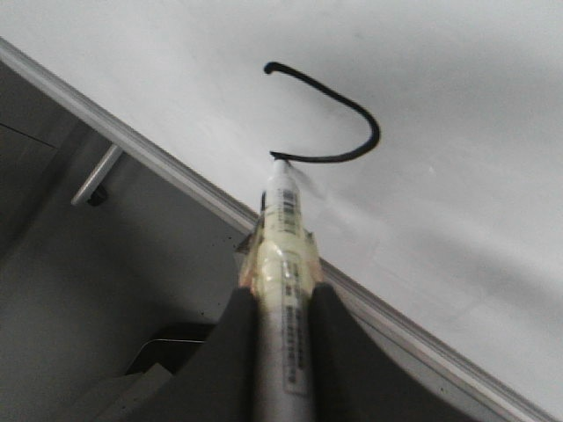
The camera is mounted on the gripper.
Tell me if the point at (x=209, y=251) is farther away than the point at (x=413, y=251).
[A] No [B] Yes

B

I'd like the distance from the camera to the point at (x=430, y=256).
[A] 35.0 centimetres [B] 16.0 centimetres [C] 76.9 centimetres [D] 7.3 centimetres

B

How far would I have to move to get from the point at (x=413, y=251) to the point at (x=430, y=256) in a straight line, in centimeters?

0.6 centimetres.

I want to know how far the point at (x=236, y=331) is from the camera.
[A] 1.9 centimetres [B] 8.9 centimetres [C] 19.2 centimetres [D] 4.1 centimetres

B

please estimate depth for the point at (x=428, y=130)
[A] 12.6 centimetres [B] 19.3 centimetres [C] 29.5 centimetres [D] 8.2 centimetres

A

Please determine whether the point at (x=53, y=268) is closer to the camera than the point at (x=195, y=141).
[A] No [B] Yes

A

what's the real distance the point at (x=53, y=268) to the point at (x=209, y=251)
[A] 64.7 centimetres [B] 133.5 centimetres [C] 45.0 centimetres [D] 92.9 centimetres

C

Estimate the real-world distance between the point at (x=195, y=141) and the point at (x=428, y=130).
[A] 11.7 centimetres [B] 18.5 centimetres

A

